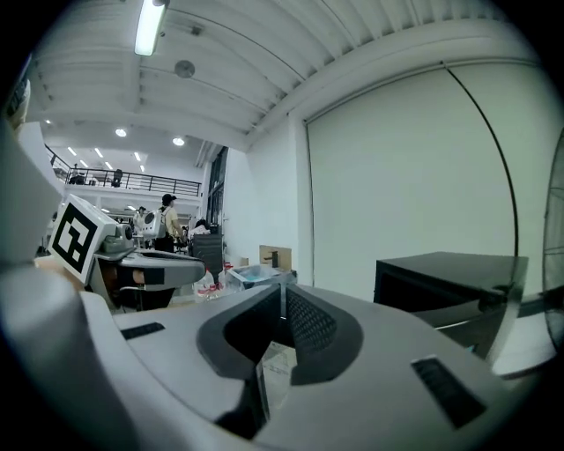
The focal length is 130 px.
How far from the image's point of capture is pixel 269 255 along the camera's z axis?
158.0 centimetres

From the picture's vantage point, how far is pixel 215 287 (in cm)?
122.8

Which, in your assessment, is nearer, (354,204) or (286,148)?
(354,204)

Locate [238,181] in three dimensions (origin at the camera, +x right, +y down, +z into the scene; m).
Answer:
(-0.886, -0.753, 2.444)

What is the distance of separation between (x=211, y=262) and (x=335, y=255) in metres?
1.86

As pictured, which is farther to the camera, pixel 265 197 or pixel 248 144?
pixel 248 144

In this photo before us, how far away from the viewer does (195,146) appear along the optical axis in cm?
439.9

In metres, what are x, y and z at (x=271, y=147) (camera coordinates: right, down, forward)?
(-0.175, -1.013, 1.726)

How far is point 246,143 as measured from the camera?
2.25 metres

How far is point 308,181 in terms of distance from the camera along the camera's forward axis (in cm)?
146.3

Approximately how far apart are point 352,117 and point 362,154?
47.3 cm

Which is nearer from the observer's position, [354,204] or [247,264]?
[354,204]

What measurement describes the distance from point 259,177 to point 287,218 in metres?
0.87

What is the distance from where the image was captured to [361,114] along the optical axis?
1017mm

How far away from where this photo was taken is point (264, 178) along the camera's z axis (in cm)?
177.3

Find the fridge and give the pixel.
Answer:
(441,277)

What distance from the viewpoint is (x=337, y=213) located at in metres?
1.20

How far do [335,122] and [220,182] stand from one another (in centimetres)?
403.0
